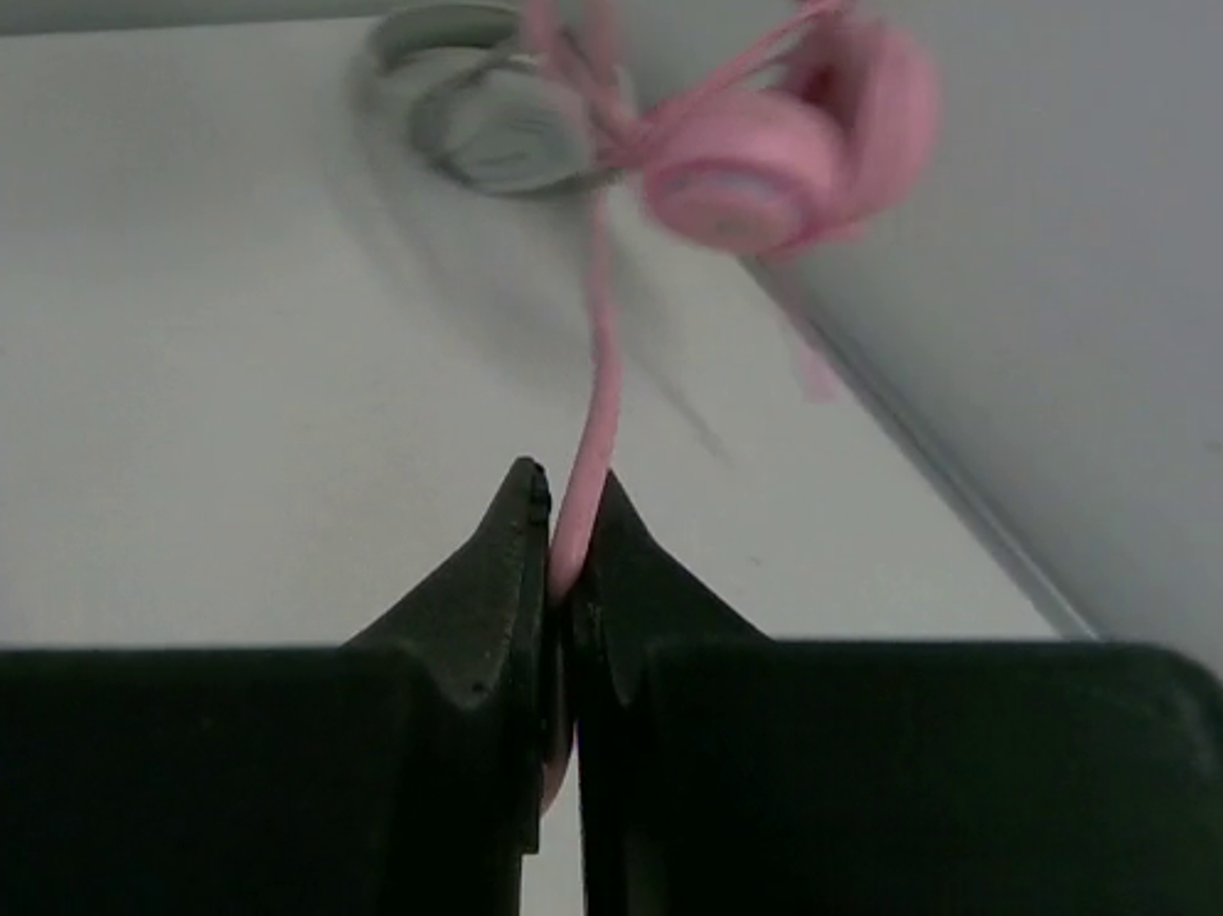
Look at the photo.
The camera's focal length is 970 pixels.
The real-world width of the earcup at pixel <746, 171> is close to 8.5 centimeters.
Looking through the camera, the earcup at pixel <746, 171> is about 44.9 centimeters away.
